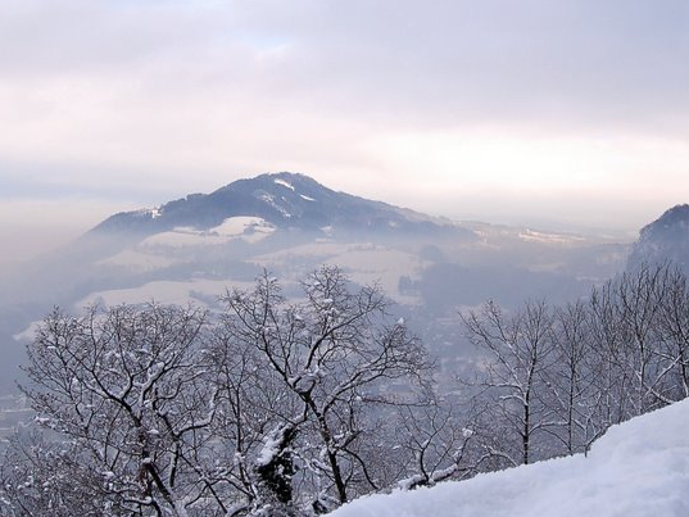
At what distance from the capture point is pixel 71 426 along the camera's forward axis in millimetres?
21616

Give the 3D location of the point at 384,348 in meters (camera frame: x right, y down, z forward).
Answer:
(0.94, 2.08, 21.83)

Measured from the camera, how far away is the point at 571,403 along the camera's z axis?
30.1 m

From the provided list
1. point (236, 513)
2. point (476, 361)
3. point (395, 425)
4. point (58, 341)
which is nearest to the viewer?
point (236, 513)

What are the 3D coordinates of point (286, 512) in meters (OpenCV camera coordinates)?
(-1.10, 4.96, 18.70)

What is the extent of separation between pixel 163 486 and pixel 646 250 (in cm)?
4939

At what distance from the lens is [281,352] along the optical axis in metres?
21.7

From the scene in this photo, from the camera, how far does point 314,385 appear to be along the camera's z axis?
20.7 metres

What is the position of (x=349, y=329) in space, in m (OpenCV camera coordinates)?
(0.14, 1.66, 22.17)

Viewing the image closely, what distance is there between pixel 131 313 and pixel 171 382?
145 inches

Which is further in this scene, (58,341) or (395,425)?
(395,425)

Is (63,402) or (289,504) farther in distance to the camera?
(63,402)

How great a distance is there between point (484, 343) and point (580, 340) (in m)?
3.76

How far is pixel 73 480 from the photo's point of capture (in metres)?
20.0

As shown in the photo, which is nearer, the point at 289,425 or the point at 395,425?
the point at 289,425

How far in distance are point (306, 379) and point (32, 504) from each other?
23.8 ft

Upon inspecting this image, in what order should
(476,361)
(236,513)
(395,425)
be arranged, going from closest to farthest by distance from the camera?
1. (236,513)
2. (395,425)
3. (476,361)

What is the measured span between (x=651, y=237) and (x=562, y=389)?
3966cm

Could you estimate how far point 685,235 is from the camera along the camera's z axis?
6880cm

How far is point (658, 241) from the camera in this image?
66551 millimetres

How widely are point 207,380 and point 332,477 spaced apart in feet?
13.9

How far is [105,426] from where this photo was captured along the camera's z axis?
71.0 ft

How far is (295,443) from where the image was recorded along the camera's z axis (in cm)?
2162
